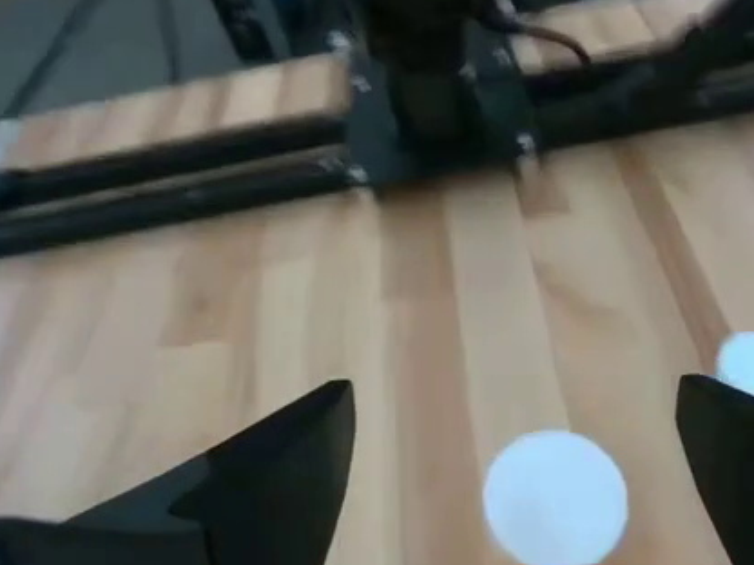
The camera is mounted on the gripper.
**What distance is the bottle seen at (555, 500) from the robot's fingertips? In centimetres, please.**
8.7 centimeters

